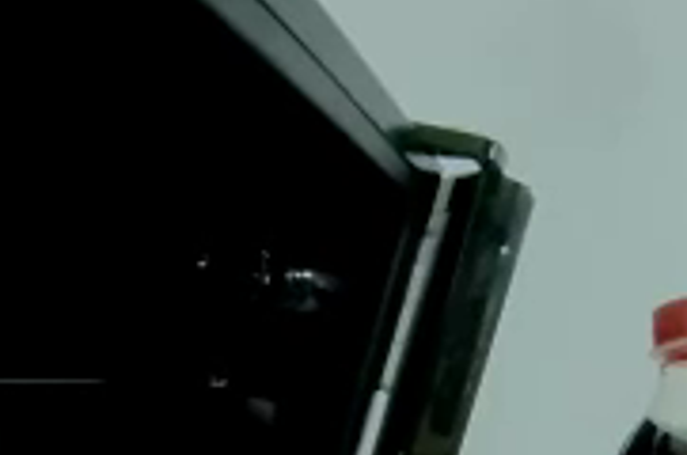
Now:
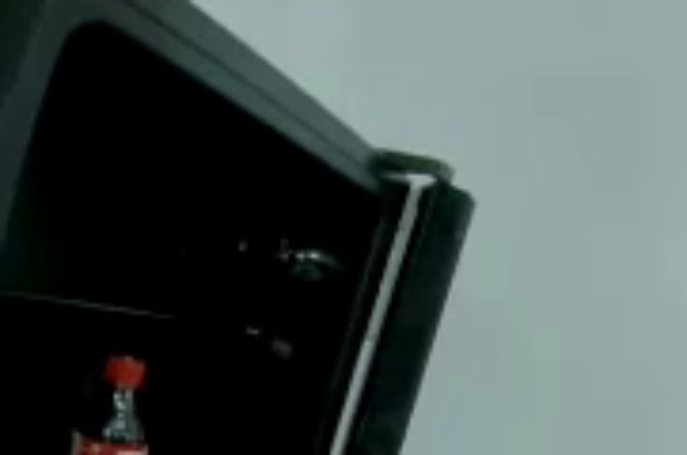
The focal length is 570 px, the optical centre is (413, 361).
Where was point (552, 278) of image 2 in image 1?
[581, 289]
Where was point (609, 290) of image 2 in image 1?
[648, 303]
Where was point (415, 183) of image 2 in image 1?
[448, 172]
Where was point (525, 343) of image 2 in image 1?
[549, 367]
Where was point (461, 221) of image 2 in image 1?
[515, 227]
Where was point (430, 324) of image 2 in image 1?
[474, 367]
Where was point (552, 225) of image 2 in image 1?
[580, 225]
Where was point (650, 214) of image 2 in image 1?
out of view
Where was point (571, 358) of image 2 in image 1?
[604, 385]
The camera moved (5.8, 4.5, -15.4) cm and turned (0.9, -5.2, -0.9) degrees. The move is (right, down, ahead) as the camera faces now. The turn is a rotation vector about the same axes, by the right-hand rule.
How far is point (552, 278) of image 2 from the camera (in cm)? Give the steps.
Match in image 1: (581, 289)
Lens distortion: small
With the camera's turn undone = (581, 289) rotated by (-0.9, 5.2, 0.9) degrees = (640, 299)
Parallax in x = 640 − 552 = 88 px
Pixels from centre = 640 − 413 = 227 px
Depth = (focal length × move right − pixels from centre × move ahead) ÷ parallax = (570 × 5.8 − 227 × (-15.4)) ÷ 88 = (3306 − (-3495.8)) ÷ 88 = 6801.8 ÷ 88 = 77.3 cm
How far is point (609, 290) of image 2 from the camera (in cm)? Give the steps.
Match in image 1: (648, 303)
Lens distortion: too large to triangulate
Depth by eye ≈ 74.9 cm
